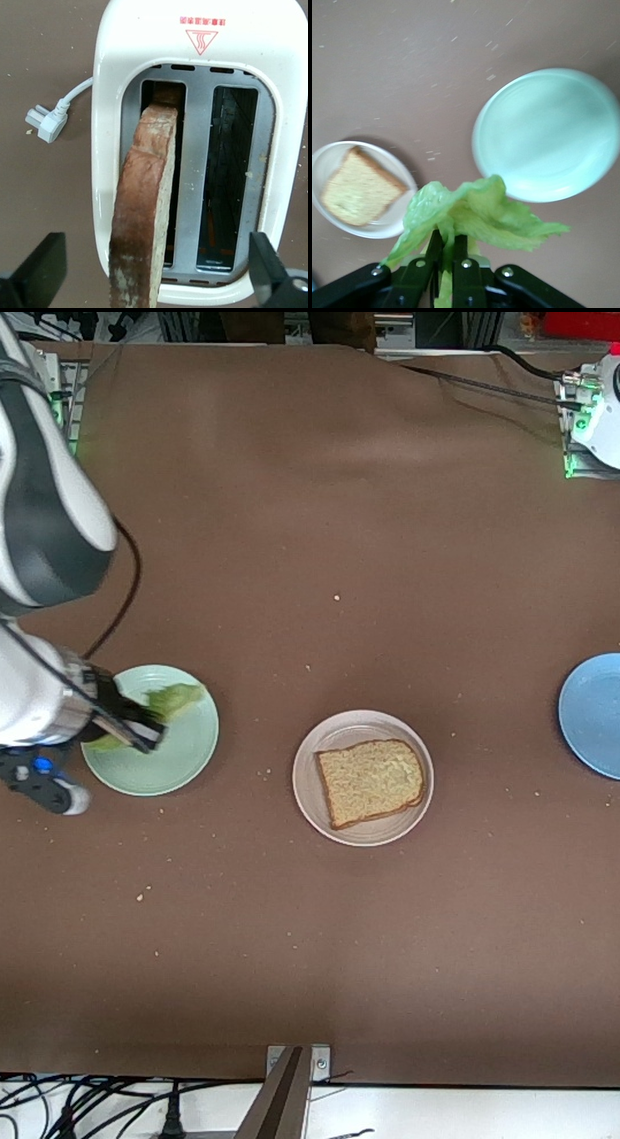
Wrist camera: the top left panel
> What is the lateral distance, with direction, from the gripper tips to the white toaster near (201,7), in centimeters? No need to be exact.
right by 2 cm
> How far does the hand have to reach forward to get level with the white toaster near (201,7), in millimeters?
16 mm
